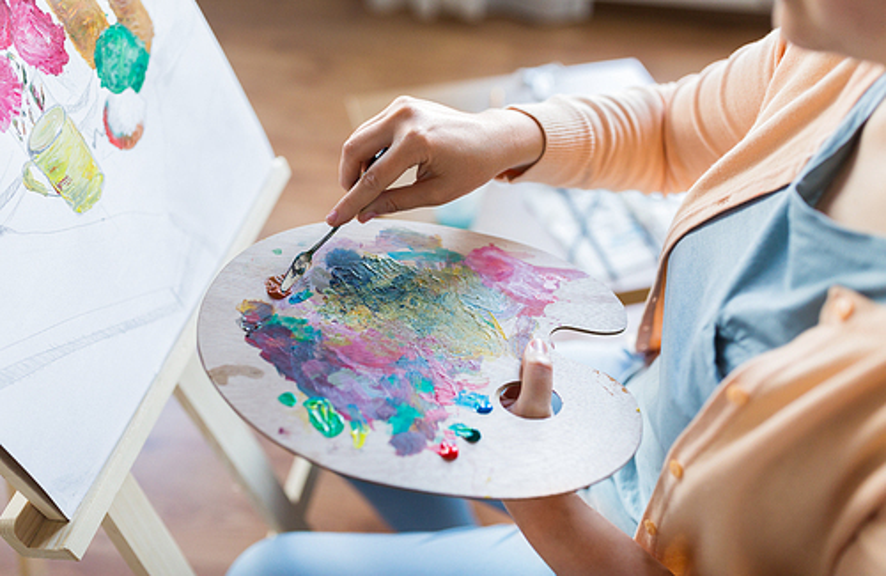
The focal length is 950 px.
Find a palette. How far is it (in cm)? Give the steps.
Pixel: (419, 358)
Opposite edges: (202, 312), (638, 412)
Apparent size = √((638 - 202)² + (412 - 312)²) = 447 px
Actual size ≈ 32.0 cm
Distance from the camera = focal length · actual size / apparent size = 950 · 32.0 / 447 = 68.0 cm
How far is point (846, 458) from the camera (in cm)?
59.0
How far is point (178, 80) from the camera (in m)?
0.840
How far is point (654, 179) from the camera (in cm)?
88.8
